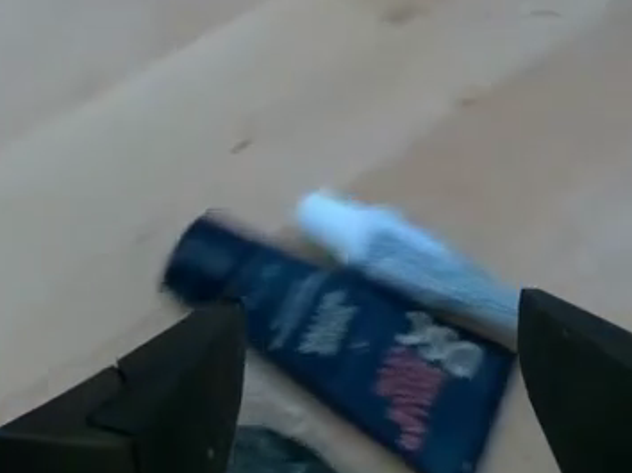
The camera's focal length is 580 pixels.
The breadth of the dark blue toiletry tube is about 1.4 inches.
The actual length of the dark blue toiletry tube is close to 4.1 inches.
